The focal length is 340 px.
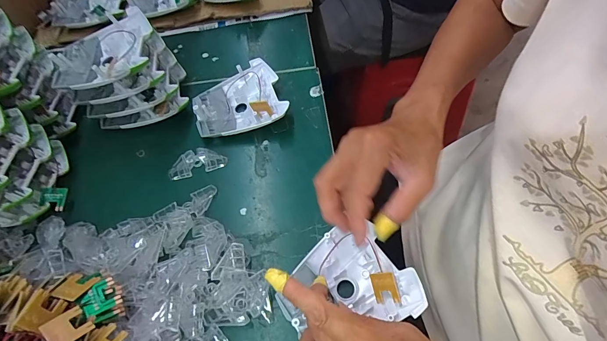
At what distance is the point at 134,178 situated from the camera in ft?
1.306

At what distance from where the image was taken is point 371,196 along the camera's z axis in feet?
0.873

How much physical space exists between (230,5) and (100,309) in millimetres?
440

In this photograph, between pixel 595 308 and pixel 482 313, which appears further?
pixel 482 313

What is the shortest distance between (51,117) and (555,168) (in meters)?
0.499

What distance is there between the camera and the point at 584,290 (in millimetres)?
264

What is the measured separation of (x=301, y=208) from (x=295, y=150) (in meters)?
0.075

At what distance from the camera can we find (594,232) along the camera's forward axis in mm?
231

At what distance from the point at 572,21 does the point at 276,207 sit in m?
0.278

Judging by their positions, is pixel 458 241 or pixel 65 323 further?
pixel 458 241

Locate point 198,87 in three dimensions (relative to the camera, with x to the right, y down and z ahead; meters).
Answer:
(-0.144, -0.115, 0.474)

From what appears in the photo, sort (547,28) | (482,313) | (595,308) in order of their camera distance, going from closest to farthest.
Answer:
1. (547,28)
2. (595,308)
3. (482,313)

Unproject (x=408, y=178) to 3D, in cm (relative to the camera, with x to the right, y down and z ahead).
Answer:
(8.3, 0.6, 27.3)

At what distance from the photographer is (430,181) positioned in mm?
274

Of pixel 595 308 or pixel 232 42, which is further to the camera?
pixel 232 42

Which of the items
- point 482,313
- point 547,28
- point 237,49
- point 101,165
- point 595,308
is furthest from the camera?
point 237,49

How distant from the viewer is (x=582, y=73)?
0.213 m

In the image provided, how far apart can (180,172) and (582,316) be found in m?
0.392

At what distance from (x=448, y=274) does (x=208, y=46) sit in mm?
440

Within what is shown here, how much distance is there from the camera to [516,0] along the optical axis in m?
0.265

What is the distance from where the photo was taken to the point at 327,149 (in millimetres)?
395

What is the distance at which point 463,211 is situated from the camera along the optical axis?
1.197 ft

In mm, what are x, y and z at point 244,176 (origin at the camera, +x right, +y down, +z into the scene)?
(-66, 7, 386)
